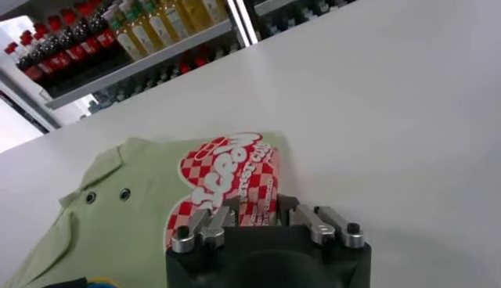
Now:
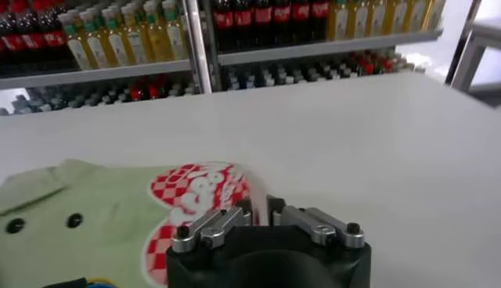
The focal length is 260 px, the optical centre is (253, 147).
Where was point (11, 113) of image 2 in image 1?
[88, 116]
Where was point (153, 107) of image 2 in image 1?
[223, 65]
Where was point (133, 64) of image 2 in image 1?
[176, 41]
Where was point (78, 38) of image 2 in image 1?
[124, 31]
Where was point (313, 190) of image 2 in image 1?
[422, 89]
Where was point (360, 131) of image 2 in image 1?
[455, 21]
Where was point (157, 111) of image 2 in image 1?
[228, 68]
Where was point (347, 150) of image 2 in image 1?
[446, 44]
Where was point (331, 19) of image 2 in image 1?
out of view
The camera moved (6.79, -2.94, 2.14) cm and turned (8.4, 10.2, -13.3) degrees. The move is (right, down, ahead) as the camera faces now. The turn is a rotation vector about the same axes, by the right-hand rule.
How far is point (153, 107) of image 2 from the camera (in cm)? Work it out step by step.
In image 1: (223, 65)
Lens distortion: small
Corrected for the turn = (223, 65) rotated by (-8.4, -10.2, 13.3) degrees = (192, 93)
Disparity in x = 192 - 153 = 39 px
Pixels from centre = 192 - 253 = -61 px
Depth = (focal length * move right - pixels from centre * move ahead) / disparity = (260 * 6.79 - (-61) * 2.14) / 39 = (1765.4 - (-130.54)) / 39 = 1895.94 / 39 = 48.6 cm
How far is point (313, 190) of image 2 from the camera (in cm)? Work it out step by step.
In image 1: (422, 89)
Lens distortion: small
Corrected for the turn = (422, 89) rotated by (-8.4, -10.2, 13.3) degrees = (365, 162)
Disparity in x = 365 - 313 = 52 px
Pixels from centre = 365 - 253 = 112 px
Depth = (focal length * move right - pixels from centre * move ahead) / disparity = (260 * 6.79 - 112 * 2.14) / 52 = (1765.4 - 239.68) / 52 = 1525.72 / 52 = 29.3 cm
